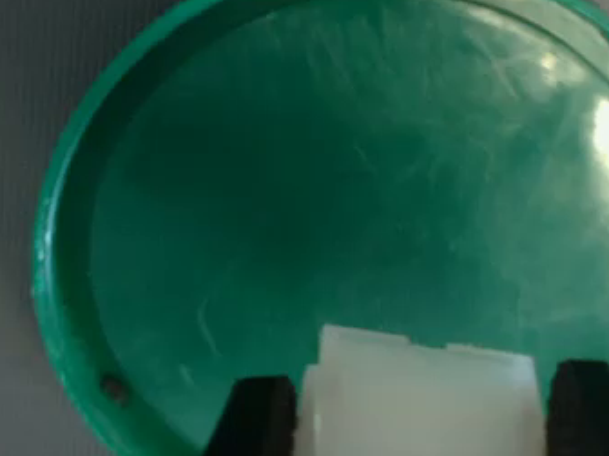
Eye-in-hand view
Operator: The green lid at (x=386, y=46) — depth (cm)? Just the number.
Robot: 13.4
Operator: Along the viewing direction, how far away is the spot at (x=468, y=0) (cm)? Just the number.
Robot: 13.1
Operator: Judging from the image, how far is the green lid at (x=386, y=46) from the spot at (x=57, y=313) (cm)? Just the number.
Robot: 5.6
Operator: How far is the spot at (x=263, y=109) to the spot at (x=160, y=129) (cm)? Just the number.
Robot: 1.3
